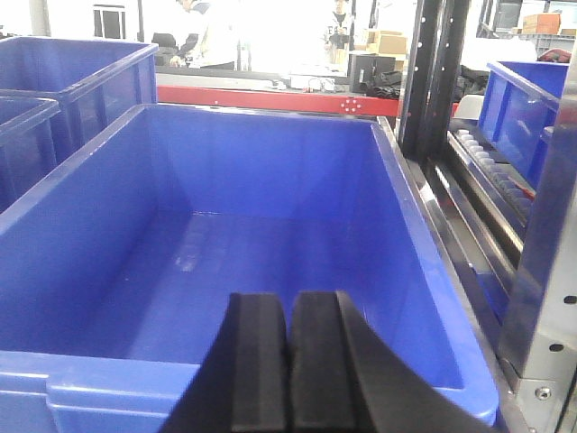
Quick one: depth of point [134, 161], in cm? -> 60.3 centimeters
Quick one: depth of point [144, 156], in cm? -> 63.5 centimeters
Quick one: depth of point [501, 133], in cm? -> 97.3 centimeters
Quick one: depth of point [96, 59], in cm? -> 105.1 centimeters
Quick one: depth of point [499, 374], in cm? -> 43.3 centimeters
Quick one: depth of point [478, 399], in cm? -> 24.1 centimeters
